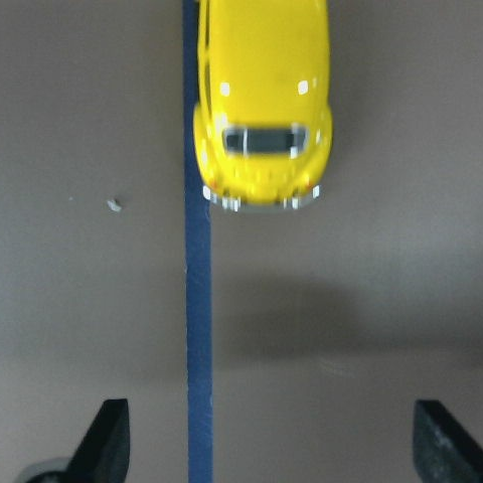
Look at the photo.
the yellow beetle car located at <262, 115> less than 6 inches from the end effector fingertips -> Yes
